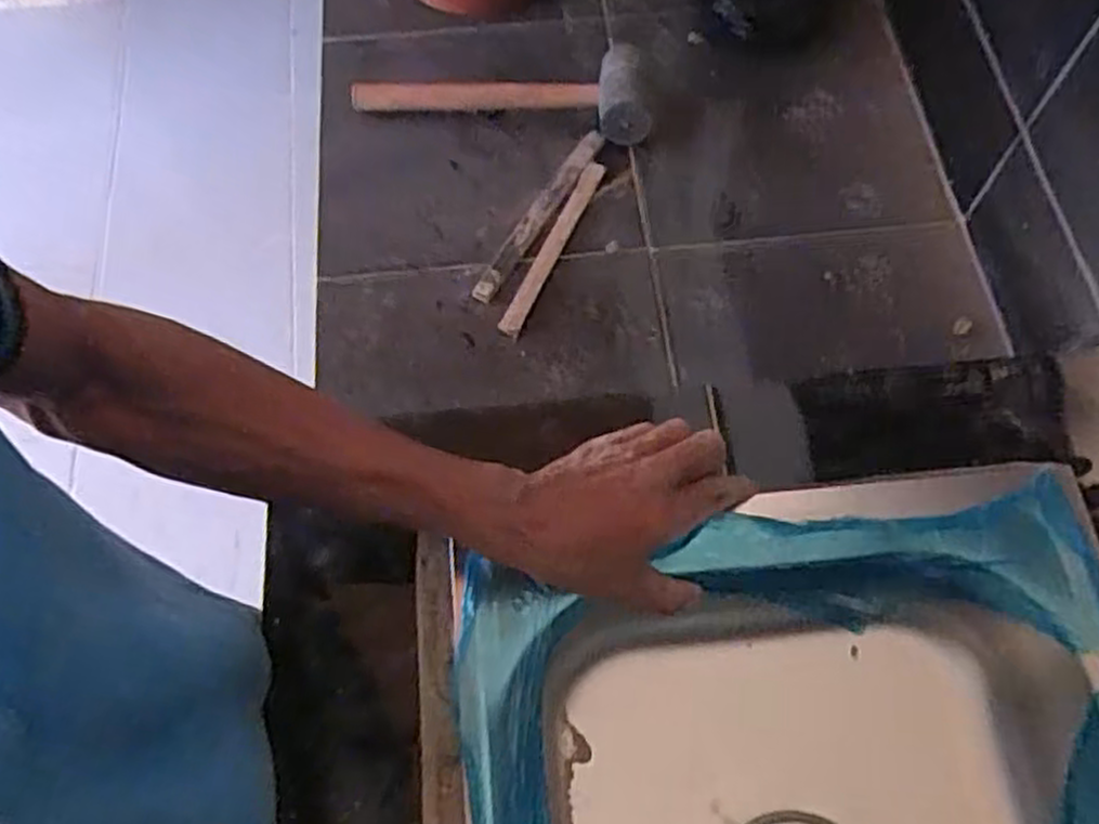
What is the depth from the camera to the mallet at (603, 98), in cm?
78.0
